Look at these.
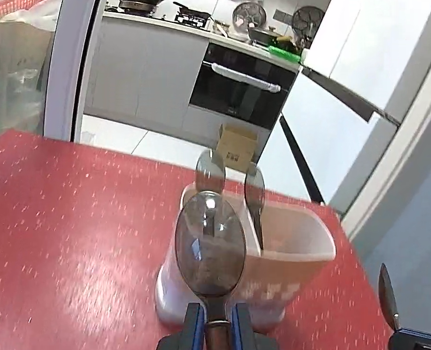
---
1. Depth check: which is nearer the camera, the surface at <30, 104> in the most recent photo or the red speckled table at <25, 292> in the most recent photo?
the red speckled table at <25, 292> in the most recent photo
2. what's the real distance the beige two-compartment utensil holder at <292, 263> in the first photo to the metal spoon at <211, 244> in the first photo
about 0.153m
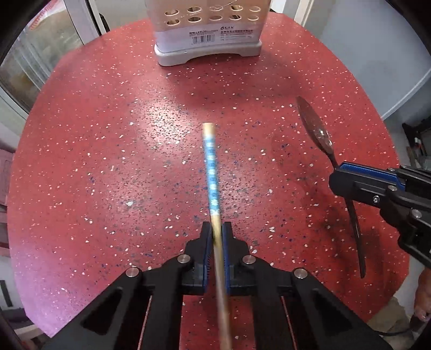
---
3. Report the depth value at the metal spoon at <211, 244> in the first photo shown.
about 0.123m
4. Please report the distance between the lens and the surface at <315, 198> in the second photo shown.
about 0.138m
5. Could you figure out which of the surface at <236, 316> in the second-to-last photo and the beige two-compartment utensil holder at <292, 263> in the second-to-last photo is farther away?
the beige two-compartment utensil holder at <292, 263> in the second-to-last photo
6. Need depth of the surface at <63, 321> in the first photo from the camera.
about 0.243m
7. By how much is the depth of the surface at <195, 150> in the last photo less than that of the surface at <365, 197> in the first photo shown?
0.409m
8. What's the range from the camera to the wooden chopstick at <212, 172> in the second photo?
about 0.135m
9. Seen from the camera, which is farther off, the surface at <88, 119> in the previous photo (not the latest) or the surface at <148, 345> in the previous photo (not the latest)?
the surface at <88, 119> in the previous photo (not the latest)
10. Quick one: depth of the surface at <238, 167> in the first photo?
about 1.924m
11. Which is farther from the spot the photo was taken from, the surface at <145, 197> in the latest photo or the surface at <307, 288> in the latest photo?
the surface at <145, 197> in the latest photo
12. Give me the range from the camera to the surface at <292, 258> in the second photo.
about 0.124m
